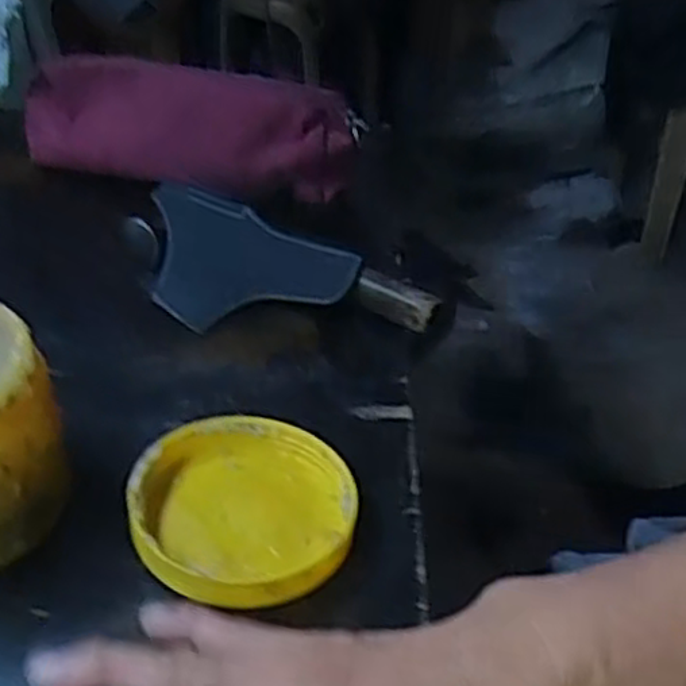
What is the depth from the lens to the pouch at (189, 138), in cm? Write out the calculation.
Edge pixels: (25, 101), (355, 148)
True size parallel to the image plane ~ 22.7 cm
Size in the image = sqrt((355 - 25)**2 + (148 - 101)**2) = 333 px
Focal length ~ 910 px
Depth = focal length * true size / size in the image = 910 * 22.7 / 333 = 62.0 cm
